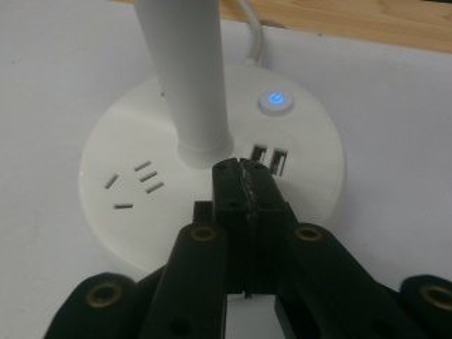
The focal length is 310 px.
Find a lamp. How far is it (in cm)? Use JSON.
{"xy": [212, 141], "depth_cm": 11.5}
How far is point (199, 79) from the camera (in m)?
0.093
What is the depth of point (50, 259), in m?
0.144
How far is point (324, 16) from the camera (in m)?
0.259
